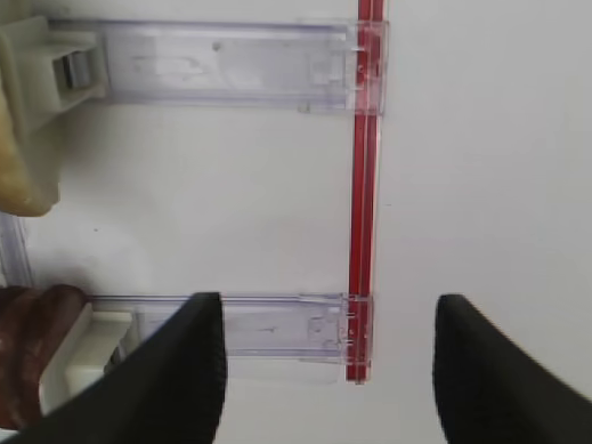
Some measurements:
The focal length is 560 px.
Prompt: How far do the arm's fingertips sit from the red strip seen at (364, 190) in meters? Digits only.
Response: 0.140

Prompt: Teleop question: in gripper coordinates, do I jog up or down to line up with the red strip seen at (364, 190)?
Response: down

